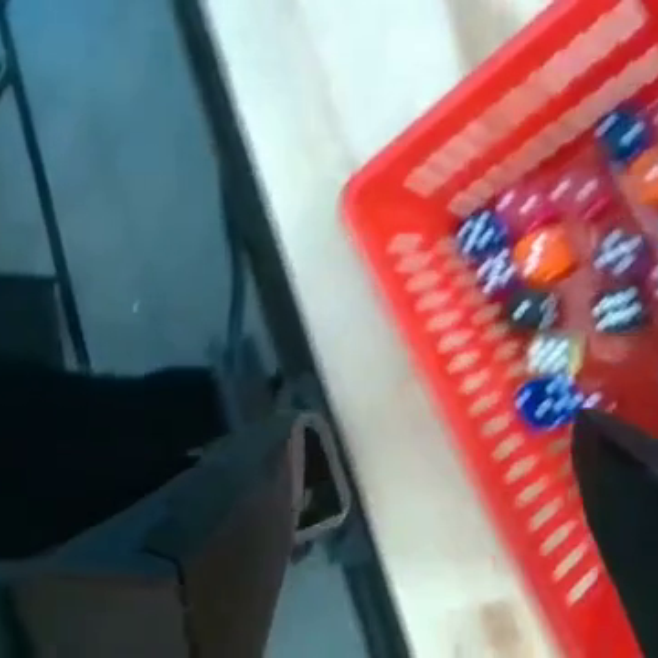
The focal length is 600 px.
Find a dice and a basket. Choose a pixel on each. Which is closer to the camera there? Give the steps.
Dice: pixel (530, 304), depth ≈ 19.8 cm
Basket: pixel (604, 53), depth ≈ 16.2 cm
Compare the depths: 16.2 < 19.8
Closer: basket
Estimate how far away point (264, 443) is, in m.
0.090
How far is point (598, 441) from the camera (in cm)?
9.3
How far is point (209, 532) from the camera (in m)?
0.064
